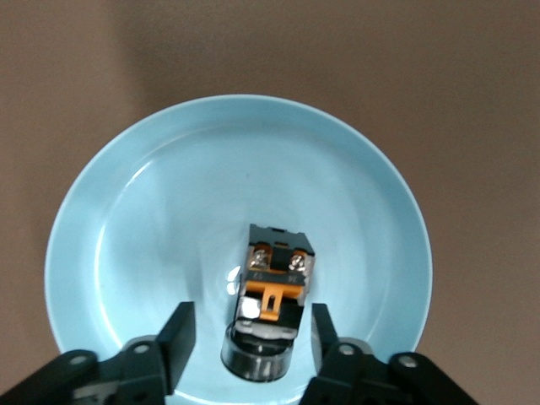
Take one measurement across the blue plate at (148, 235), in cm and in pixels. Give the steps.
Physical size ~ 17.9 cm
Edge pixels: (48, 247), (430, 251)
Size in pixels = sqrt((430 - 48)**2 + (251 - 247)**2) = 382 px
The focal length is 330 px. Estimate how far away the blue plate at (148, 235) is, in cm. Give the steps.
Distance from the camera = focal length * physical size / size in pixels = 330 * 17.9 / 382 = 15.5 cm
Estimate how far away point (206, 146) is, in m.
0.16
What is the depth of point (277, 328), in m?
0.14
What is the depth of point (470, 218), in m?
0.18
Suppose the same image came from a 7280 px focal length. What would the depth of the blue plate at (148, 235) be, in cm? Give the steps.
Distance from the camera = focal length * physical size / size in pixels = 7280 * 17.9 / 382 = 341.1 cm
